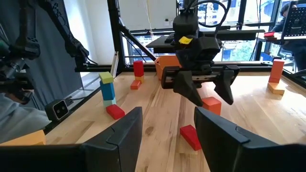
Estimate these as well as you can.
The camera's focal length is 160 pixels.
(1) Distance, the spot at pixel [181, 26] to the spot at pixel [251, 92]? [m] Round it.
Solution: 0.35
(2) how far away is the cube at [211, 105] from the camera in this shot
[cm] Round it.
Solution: 30
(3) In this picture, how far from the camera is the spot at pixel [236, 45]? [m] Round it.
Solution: 3.28
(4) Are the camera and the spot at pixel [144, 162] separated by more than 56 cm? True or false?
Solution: false
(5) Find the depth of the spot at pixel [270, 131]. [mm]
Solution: 342
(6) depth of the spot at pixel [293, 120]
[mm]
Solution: 373
